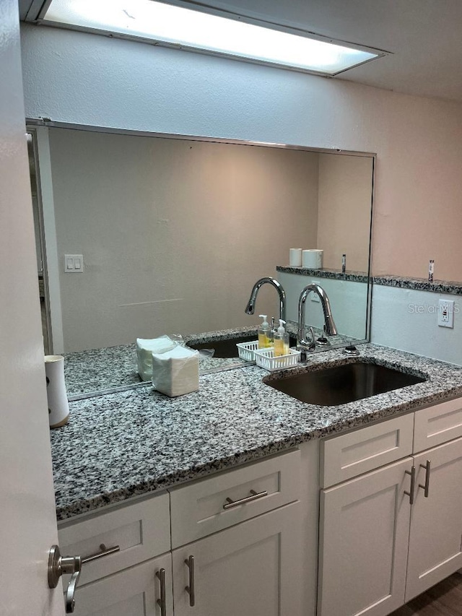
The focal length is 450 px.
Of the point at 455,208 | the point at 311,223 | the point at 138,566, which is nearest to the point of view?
the point at 138,566

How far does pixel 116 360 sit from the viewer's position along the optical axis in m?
1.65

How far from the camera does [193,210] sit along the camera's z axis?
1726 millimetres

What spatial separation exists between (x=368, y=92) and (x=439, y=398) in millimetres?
1420

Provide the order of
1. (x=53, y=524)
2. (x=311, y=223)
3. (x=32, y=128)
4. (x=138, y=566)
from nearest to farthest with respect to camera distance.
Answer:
(x=53, y=524) → (x=138, y=566) → (x=32, y=128) → (x=311, y=223)

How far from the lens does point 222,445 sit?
118cm

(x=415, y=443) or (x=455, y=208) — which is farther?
(x=455, y=208)

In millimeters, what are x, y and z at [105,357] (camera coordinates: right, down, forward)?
(-459, 181, 1627)

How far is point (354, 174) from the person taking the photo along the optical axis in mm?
2104

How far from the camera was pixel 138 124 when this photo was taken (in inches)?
60.9

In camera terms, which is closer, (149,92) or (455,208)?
(149,92)

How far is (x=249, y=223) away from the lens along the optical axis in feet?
6.11

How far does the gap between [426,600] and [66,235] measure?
198 centimetres

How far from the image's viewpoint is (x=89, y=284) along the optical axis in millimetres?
1554

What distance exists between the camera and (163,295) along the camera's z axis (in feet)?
5.58

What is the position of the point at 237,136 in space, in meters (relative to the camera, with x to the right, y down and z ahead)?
(0.02, -0.67, 1.75)

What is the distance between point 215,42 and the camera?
1.56m

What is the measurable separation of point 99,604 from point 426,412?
1.17 metres

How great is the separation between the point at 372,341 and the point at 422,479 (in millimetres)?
770

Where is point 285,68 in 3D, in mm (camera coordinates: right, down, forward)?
(220, -966, 1806)

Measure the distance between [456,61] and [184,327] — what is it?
60.3 inches

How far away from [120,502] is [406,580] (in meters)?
1.22

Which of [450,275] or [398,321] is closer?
[398,321]
